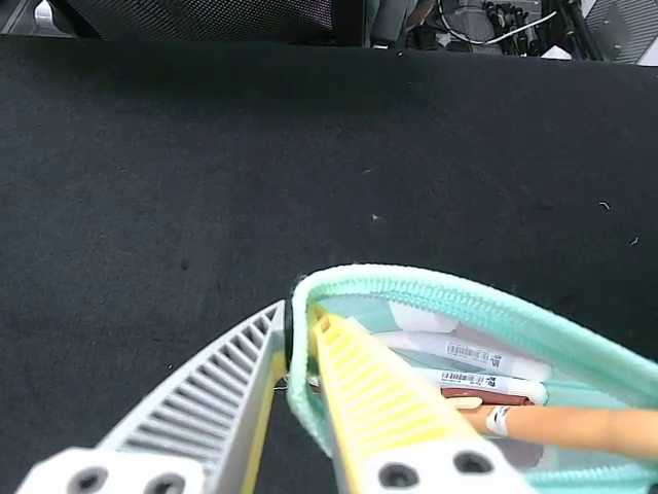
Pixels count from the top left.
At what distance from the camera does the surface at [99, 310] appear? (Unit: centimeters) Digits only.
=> 28.1
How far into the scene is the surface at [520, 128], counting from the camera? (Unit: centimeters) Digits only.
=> 32.0
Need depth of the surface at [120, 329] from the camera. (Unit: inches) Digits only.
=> 11.0
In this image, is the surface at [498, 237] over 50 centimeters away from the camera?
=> nope
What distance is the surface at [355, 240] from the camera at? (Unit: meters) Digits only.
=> 0.297
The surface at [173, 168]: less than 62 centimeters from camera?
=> yep
